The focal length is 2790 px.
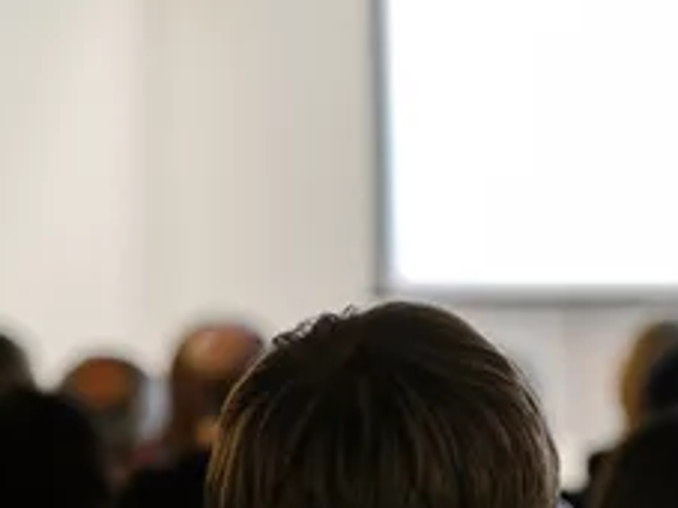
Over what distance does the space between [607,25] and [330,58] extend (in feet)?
3.71

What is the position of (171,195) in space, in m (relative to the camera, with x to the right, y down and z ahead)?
(-0.59, -0.21, 9.93)

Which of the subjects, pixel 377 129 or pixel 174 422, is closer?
pixel 174 422

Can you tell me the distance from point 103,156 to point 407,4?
1332 millimetres

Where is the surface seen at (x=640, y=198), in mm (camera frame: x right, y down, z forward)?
(974, -179, 8983)

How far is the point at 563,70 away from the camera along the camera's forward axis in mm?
9067

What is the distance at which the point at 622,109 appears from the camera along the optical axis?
8.99 meters

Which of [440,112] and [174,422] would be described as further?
[440,112]

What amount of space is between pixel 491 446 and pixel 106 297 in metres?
8.47

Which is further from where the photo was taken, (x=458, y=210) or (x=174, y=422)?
(x=458, y=210)

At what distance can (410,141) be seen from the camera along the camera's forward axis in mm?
9289

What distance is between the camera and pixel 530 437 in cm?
149

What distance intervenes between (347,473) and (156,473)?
5.80 feet

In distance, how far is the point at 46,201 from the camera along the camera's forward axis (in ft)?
32.7

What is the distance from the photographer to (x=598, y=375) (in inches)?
362

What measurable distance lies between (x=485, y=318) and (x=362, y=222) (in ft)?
2.25

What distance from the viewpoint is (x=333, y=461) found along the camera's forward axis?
1.46m

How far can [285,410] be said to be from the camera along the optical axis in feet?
4.88

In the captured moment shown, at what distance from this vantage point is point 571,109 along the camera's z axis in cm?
905

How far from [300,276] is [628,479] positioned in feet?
21.6

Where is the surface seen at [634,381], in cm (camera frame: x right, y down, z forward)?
(55, 24, 516)
